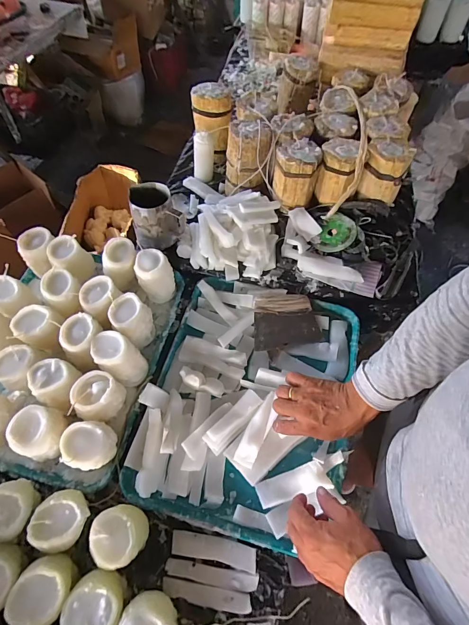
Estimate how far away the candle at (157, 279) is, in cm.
68.6
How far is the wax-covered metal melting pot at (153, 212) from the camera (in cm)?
70.3
